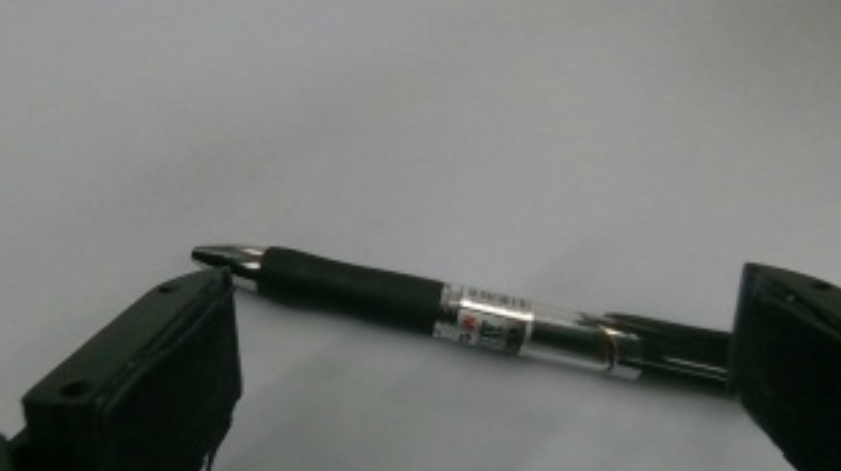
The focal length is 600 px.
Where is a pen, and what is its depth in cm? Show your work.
Position in the image: (620, 346)
Opposite edges: (455, 339), (465, 288)
Span in pixels = √((465 − 455)² + (339 − 288)²) = 52 px
True span ≈ 1.1 cm
Depth = focal length × true span / span in pixels = 600 × 1.1 / 52 = 12.7 cm
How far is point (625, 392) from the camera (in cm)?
12.6
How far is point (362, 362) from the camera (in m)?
0.125
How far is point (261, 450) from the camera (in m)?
0.114
